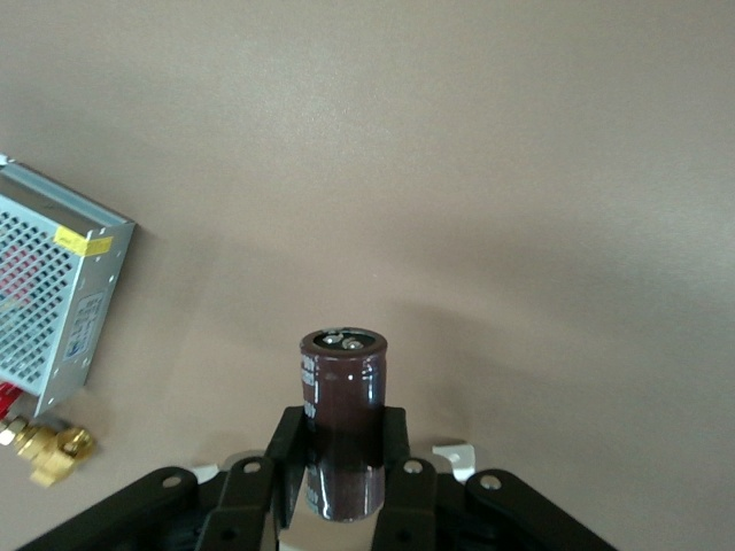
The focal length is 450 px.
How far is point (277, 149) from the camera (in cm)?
25.4
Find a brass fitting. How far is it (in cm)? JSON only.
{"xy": [46, 451], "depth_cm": 29.7}
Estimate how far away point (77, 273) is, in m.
0.246
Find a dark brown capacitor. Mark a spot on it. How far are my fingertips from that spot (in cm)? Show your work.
Where the fingertips would meet: pixel (343, 448), depth ~ 16.4 cm
Dark brown capacitor: pixel (342, 385), depth ~ 14.5 cm
Ahead = object depth - fingertip depth = 14.5 - 16.4 = -1.9 cm
Right of the fingertips ~ 0.1 cm
Down from the fingertips ~ -2.8 cm
Distance = sqrt(ahead**2 + right**2 + down**2) = sqrt((-1.9)**2 + 0.1**2 + (-2.8)**2) = 3.4 cm
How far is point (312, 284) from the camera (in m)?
0.269
